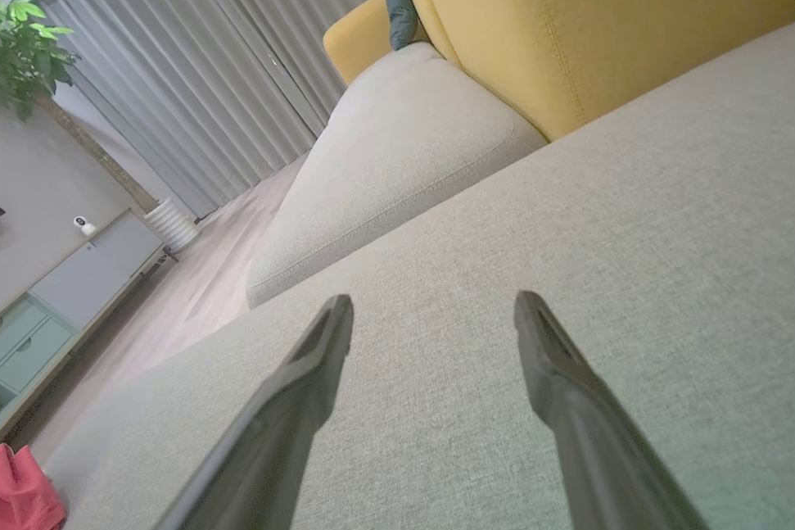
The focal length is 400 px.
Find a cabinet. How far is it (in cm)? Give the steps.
Position in the image: (42, 297)
Edge pixels: (6, 309), (58, 367)
Apparent size = √((58 − 6)² + (367 − 309)²) = 78 px
Actual size ≈ 36.8 cm
Distance from the camera = focal length × actual size / apparent size = 400 × 36.8 / 78 = 188.7 cm
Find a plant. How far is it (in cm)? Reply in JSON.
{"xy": [2, 53], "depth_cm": 241.9}
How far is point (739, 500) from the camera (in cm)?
12.8
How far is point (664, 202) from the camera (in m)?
0.237
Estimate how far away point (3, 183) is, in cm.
238.0
